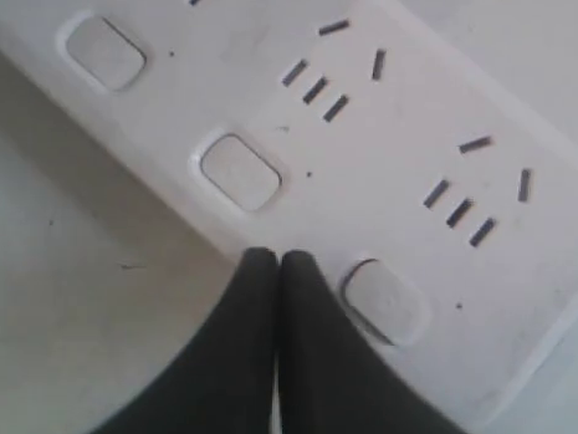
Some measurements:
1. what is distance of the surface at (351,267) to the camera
It's about 12.8 cm away.
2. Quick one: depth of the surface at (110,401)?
About 15.9 cm from the camera.
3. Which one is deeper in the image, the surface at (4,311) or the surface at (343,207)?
The surface at (4,311) is the more distant one.
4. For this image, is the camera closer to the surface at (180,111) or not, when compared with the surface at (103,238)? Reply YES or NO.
YES.
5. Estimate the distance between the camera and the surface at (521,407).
The depth is 16.9 cm.
